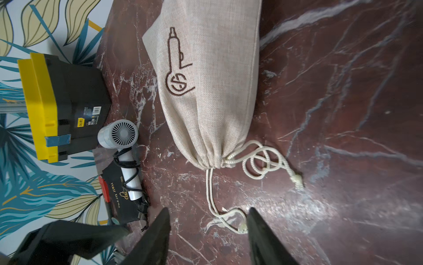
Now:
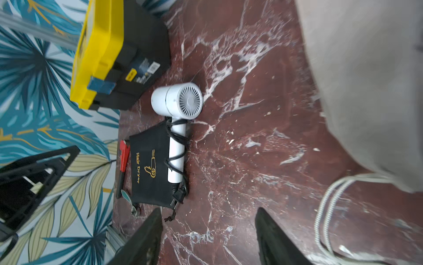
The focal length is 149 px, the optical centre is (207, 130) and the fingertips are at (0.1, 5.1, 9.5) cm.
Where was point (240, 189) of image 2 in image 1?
[174, 189]
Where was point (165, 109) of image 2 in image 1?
[107, 145]
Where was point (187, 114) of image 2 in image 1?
[124, 144]
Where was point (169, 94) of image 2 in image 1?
[105, 134]
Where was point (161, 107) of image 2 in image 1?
[105, 144]
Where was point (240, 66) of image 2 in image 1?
[148, 96]
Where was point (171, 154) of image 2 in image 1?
[125, 179]
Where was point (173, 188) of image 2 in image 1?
[137, 203]
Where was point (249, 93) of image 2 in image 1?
[158, 116]
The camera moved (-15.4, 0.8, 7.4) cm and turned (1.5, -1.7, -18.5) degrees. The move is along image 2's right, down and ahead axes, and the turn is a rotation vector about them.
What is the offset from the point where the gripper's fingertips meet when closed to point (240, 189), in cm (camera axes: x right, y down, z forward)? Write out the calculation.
In image 1: (174, 189)
Lens distortion: small
With the camera's turn undone = (174, 189) rotated by (-1.5, 1.7, 18.5) degrees = (161, 180)
Disparity in x = 161 - 240 = -79 px
Pixels from centre = 161 - 207 = -46 px
Depth = (focal length * move right - pixels from centre * move ahead) / disparity = (149 * (-15.4) - (-46) * 7.4) / (-79) = (-2294.6 - (-340.4)) / (-79) = -1954.2 / (-79) = 24.7 cm
Right of the camera ~ 5.5 cm
Down from the camera ~ 9.2 cm
Offset = (right, down, depth) - fingertips = (5.5, 9.2, 24.7) - (0.1, 5.1, 9.5) = (5.4, 4.1, 15.2) cm
Between the fingers? no
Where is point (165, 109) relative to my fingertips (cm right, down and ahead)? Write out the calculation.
In image 1: (107, 145)
Lens distortion: small
With the camera's turn undone = (107, 145) rotated by (-1.5, 1.7, 18.5) degrees = (113, 117)
Disparity in x = 113 - 165 = -52 px
Pixels from centre = 113 - 207 = -94 px
Depth = (focal length * move right - pixels from centre * move ahead) / disparity = (149 * (-15.4) - (-94) * 7.4) / (-52) = (-2294.6 - (-695.6)) / (-52) = -1599 / (-52) = 30.8 cm
Right of the camera ~ -8.8 cm
Down from the camera ~ -4.0 cm
Offset = (right, down, depth) - fingertips = (-8.8, -4.0, 30.8) - (0.1, 5.1, 9.5) = (-8.9, -9.1, 21.3) cm
Between the fingers? no
